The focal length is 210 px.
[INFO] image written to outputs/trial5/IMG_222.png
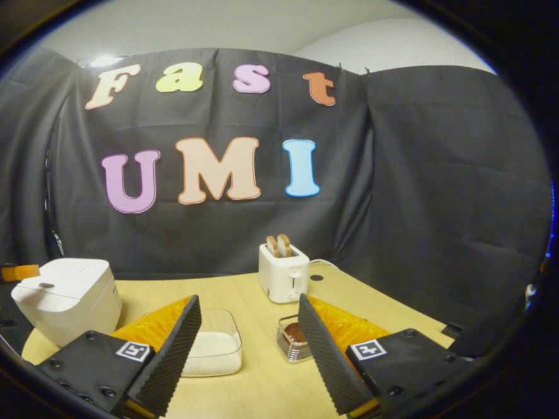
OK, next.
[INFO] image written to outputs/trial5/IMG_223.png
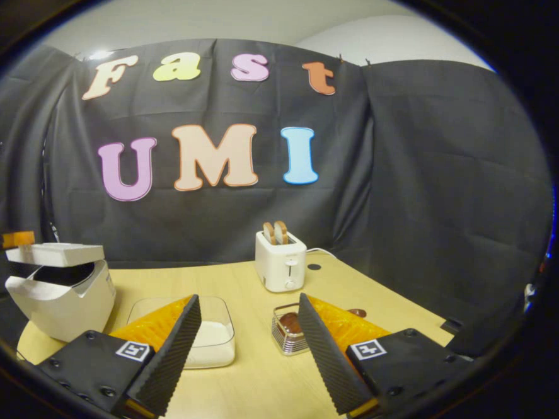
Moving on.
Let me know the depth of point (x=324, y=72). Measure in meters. Approx. 0.925 meters.
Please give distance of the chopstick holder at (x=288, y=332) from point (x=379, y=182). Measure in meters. Approx. 0.967 meters.
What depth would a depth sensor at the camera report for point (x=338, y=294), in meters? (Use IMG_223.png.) Approx. 0.560 meters.
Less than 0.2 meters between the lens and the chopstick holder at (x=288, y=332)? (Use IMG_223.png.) No.
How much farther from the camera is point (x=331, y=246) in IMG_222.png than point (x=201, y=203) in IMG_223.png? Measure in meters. 0.194 meters.
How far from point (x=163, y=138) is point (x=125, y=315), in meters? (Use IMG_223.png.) Approx. 0.749 meters.
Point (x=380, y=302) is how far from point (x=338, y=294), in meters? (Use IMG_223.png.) Approx. 0.145 meters.
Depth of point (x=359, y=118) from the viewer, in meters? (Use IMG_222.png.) Approx. 1.025 meters.
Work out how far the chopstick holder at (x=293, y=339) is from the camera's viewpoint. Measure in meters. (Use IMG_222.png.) Approx. 0.311 meters.
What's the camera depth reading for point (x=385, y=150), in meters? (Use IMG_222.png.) Approx. 0.984 meters.
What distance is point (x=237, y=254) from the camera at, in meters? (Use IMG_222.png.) Approx. 0.874 meters.
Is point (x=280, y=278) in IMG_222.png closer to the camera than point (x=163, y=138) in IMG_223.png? Yes.
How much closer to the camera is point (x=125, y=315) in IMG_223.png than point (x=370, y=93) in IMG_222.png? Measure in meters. 0.668 meters.
